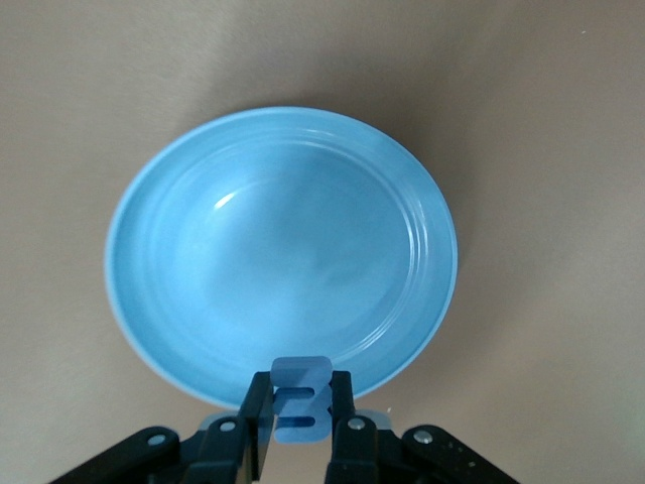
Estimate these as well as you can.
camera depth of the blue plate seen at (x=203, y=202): 21.6 cm
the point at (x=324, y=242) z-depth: 23.6 cm
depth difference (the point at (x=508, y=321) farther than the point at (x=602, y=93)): 6.0 cm
